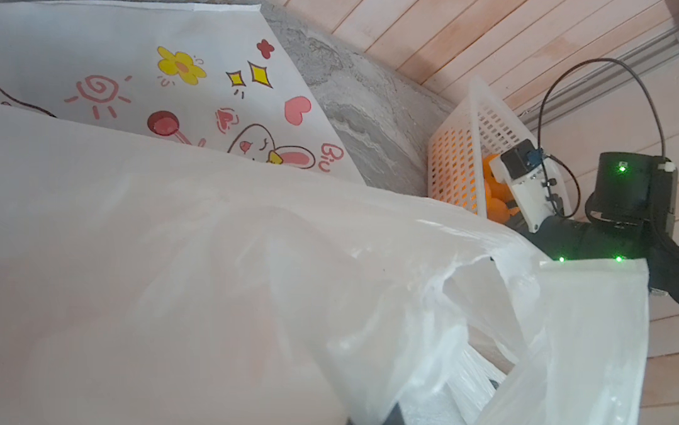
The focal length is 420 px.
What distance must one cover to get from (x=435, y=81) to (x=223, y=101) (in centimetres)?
43.0

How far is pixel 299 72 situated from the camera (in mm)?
461

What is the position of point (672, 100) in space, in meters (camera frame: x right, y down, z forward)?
(0.562, -0.176, 0.648)

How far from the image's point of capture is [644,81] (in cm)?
68.0

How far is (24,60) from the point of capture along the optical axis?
0.275 metres

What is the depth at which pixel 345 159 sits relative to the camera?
0.442 metres

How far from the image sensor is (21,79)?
0.891ft

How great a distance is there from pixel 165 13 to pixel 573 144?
2.350ft

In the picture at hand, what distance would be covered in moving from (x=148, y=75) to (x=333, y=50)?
0.249 meters

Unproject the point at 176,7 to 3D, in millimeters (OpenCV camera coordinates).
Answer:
(-137, -165, 367)

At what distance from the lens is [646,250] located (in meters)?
0.361

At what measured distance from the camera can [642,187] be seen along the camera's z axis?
36.6cm

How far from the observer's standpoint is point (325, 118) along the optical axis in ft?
1.416

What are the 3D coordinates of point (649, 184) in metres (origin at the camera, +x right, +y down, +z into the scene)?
(0.288, -0.024, 0.364)

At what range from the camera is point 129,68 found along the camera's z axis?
320mm

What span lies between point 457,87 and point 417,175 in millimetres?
242
